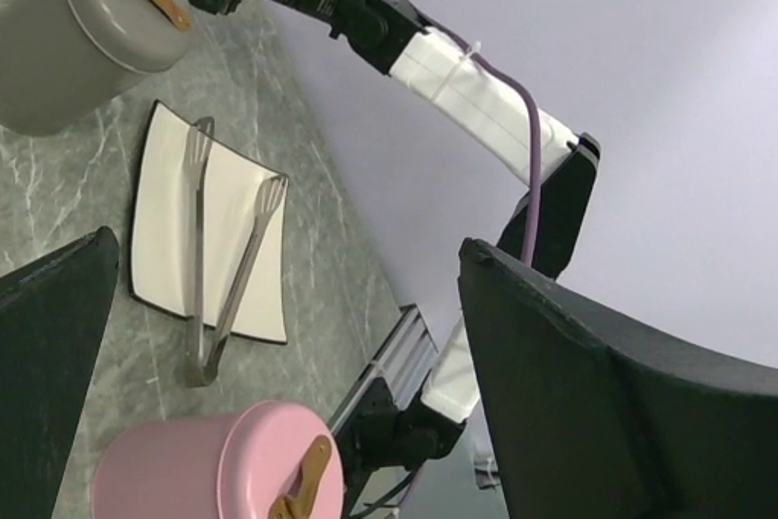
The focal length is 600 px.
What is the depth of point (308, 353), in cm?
72.3
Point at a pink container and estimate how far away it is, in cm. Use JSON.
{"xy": [209, 477], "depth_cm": 38.5}
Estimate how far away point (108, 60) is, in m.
0.419
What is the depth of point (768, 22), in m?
0.680
